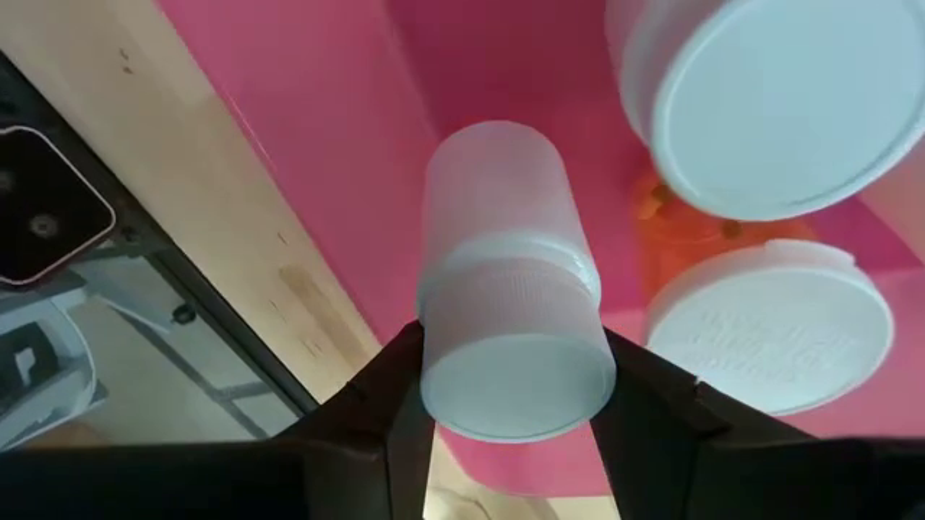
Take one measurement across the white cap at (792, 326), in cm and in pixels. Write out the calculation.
Physical size: about 4.2 cm
Endpoints: (685, 273), (875, 367)
Apparent size = sqrt((875 - 685)^2 + (367 - 273)^2) = 212 px
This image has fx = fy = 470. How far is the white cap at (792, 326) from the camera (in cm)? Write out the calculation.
Depth = focal length * physical size / apparent size = 470 * 4.2 / 212 = 9.3 cm
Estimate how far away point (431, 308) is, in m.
0.090
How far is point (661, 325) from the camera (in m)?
0.096
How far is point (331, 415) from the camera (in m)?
0.064
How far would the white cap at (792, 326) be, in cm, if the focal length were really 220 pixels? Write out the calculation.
Depth = focal length * physical size / apparent size = 220 * 4.2 / 212 = 4.4 cm
